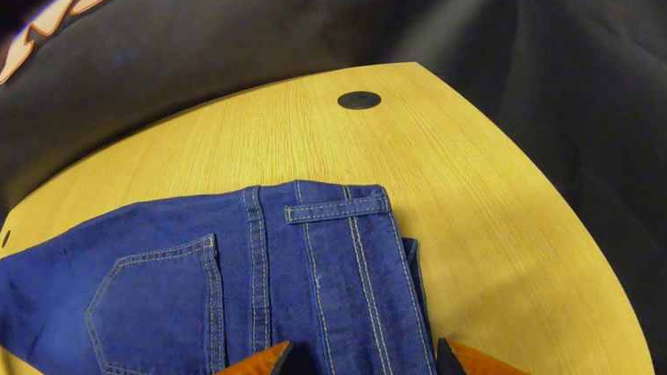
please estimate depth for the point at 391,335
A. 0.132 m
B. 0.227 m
A
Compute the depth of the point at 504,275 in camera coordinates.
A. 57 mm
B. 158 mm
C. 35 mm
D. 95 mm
B
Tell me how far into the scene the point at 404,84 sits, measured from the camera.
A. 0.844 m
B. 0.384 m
B
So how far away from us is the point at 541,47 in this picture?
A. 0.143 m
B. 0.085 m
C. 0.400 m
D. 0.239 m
C
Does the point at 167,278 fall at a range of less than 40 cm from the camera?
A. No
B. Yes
B
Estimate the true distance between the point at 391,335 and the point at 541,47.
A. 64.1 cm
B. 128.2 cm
A
